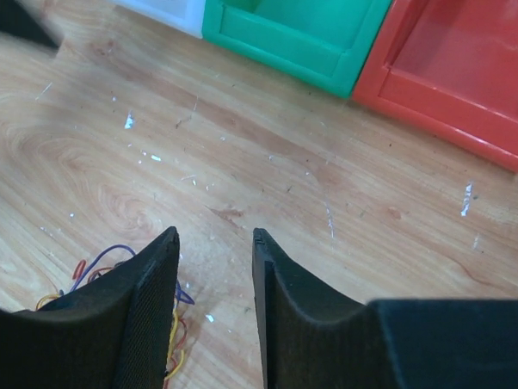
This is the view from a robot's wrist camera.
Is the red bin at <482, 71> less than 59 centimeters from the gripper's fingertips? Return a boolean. true
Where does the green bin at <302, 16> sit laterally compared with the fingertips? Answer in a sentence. Lining my fingers up with the green bin at <302, 16> takes a sideways move of 6.3 centimeters to the right.
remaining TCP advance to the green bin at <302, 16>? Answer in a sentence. The remaining forward travel before the fingers are even with the green bin at <302, 16> is 22.2 centimeters.
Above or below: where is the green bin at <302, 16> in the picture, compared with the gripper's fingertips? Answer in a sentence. In the picture, the green bin at <302, 16> is above the gripper's fingertips.
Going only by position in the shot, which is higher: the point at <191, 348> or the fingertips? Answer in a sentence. In the shot, the fingertips appear higher than the point at <191, 348>.
